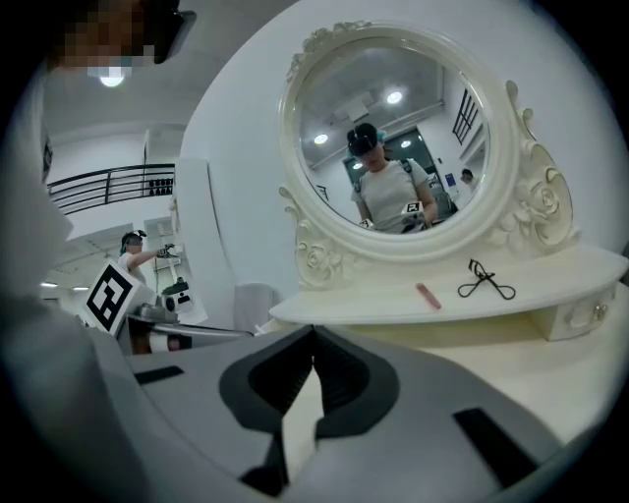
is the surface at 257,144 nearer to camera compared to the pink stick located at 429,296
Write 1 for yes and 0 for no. 0
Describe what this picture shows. A gripper with dark jaws faces a cream dressing table with an ornate round mirror, a small pink item and a dark eyelash curler on top, while a person wearing a cap-like headset is reflected in the mirror and another person stands in the background at left.
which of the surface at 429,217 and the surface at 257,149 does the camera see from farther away The surface at 257,149
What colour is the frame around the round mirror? The mirror's frame is cream white.
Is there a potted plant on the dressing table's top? No, there isn't one.
